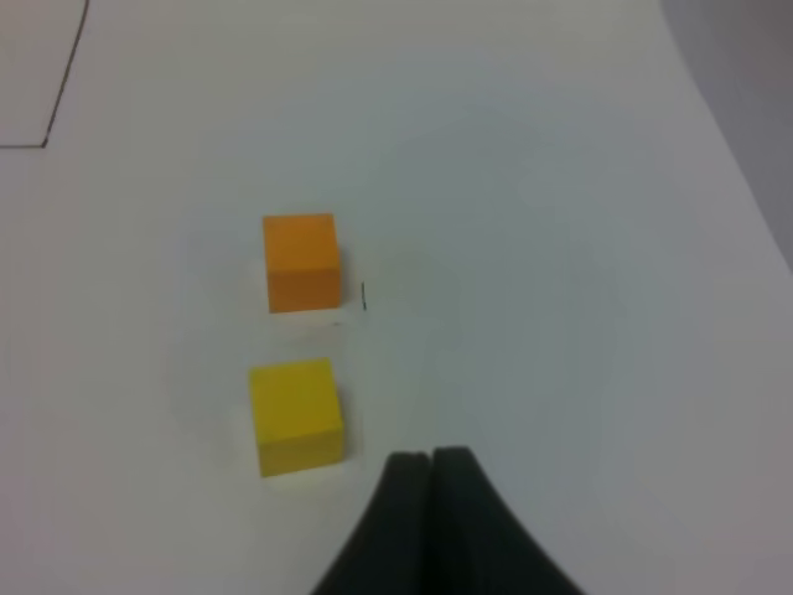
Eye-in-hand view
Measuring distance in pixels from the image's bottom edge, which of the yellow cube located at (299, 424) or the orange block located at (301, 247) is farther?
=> the orange block
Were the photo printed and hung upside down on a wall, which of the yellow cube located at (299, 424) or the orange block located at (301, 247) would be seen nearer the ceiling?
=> the yellow cube
